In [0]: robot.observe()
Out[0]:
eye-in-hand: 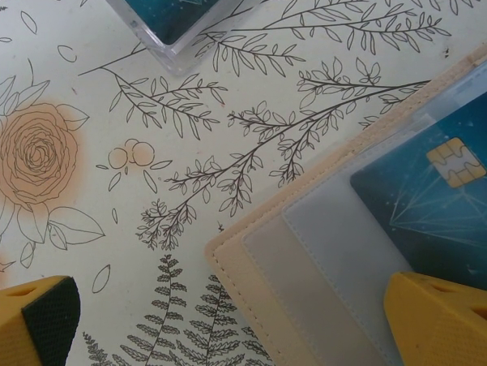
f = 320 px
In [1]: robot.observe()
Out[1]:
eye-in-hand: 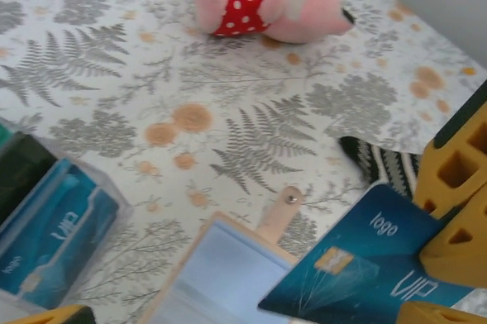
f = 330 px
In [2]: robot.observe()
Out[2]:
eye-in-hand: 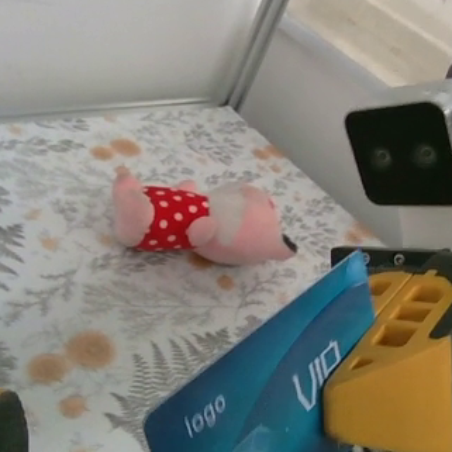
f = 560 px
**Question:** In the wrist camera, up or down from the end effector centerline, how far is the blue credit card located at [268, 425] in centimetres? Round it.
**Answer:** Down: 3 cm

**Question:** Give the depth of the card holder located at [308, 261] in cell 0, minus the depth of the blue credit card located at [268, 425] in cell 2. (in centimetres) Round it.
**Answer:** -3 cm

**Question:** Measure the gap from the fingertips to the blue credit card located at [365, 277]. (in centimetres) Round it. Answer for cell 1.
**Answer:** 4 cm

